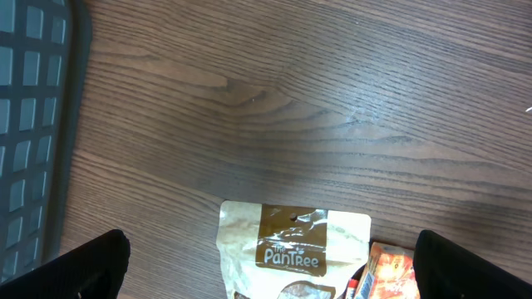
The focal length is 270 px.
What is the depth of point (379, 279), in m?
0.282
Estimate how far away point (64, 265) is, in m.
0.069
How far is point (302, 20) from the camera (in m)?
0.251
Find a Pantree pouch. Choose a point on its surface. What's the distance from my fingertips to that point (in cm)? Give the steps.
Where the fingertips would meet: at (264, 245), depth: about 9.5 cm
Pantree pouch: at (294, 248), depth: about 27.1 cm
Ahead = object depth - fingertip depth = 27.1 - 9.5 = 17.6 cm
Right of the fingertips: about 2.8 cm
Down from the fingertips: about 6.5 cm
Straight-line distance = sqrt(ahead^2 + right^2 + down^2) = sqrt(17.6^2 + 2.8^2 + 6.5^2) = 19.0 cm
